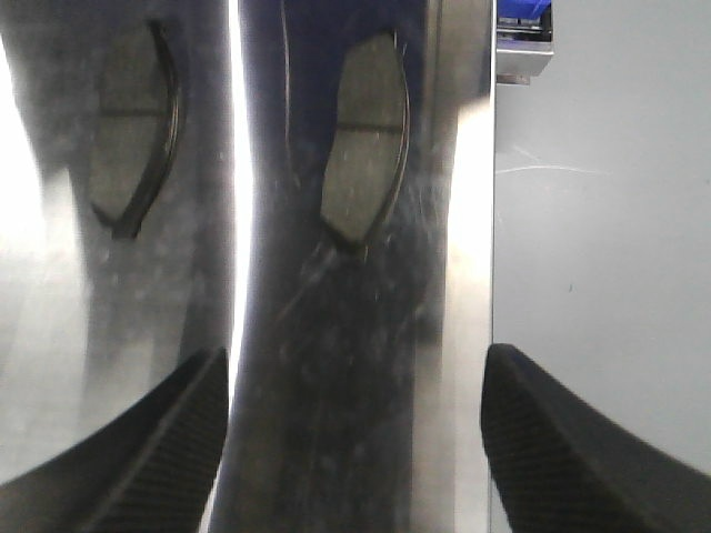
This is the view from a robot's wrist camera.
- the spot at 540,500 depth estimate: 86 mm
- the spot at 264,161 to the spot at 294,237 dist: 42 mm
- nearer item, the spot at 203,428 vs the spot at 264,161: the spot at 203,428
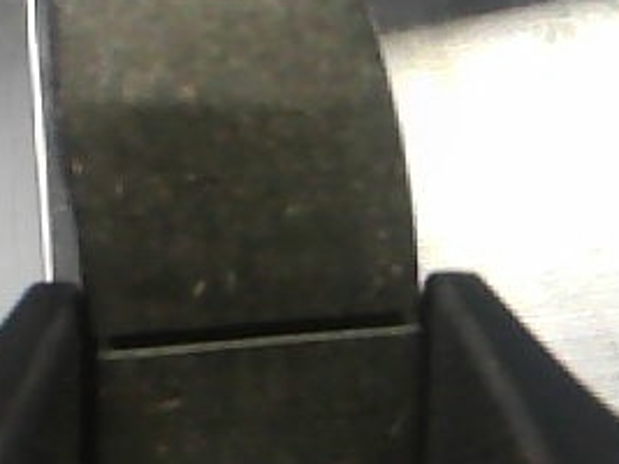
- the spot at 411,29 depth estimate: 323 mm
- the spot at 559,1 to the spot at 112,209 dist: 247 mm
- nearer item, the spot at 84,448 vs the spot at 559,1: the spot at 84,448
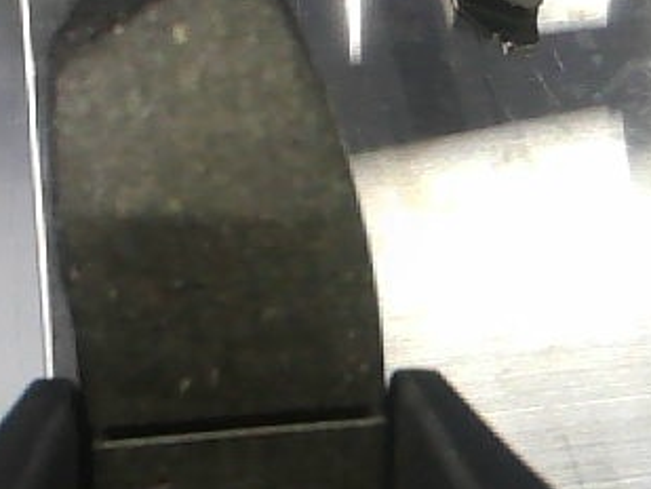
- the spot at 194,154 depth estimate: 107 mm
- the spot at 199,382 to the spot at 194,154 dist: 23 mm
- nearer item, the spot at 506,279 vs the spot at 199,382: the spot at 199,382
